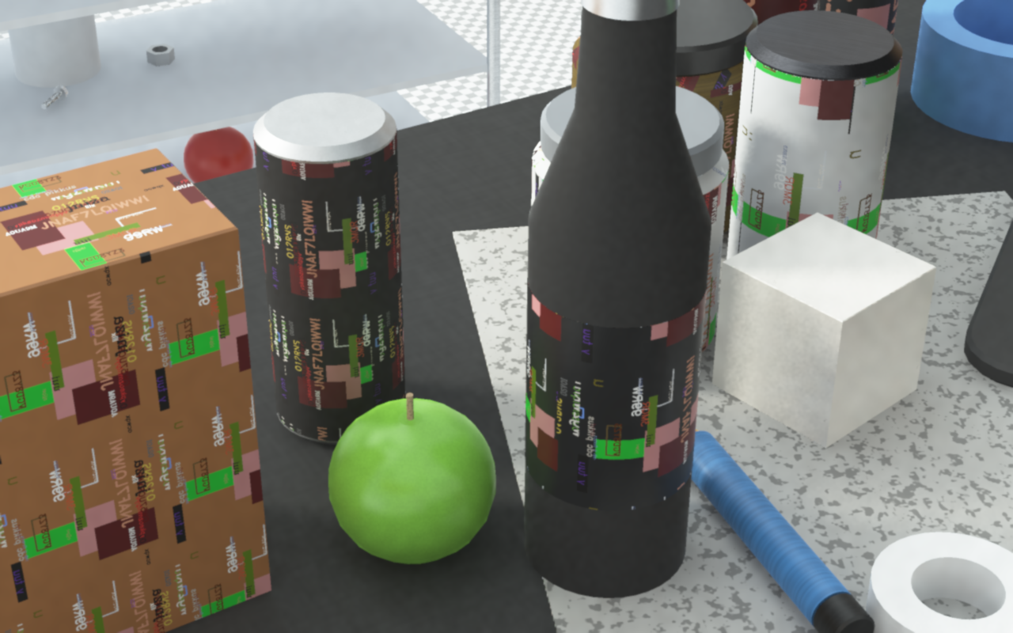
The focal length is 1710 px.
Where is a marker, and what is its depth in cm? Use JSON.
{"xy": [775, 542], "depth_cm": 61.2}
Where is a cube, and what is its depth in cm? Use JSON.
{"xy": [821, 327], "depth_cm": 66.2}
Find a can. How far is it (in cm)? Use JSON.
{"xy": [331, 259], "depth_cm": 63.6}
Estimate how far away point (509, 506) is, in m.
0.66
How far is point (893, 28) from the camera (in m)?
0.91
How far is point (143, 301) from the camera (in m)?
0.53
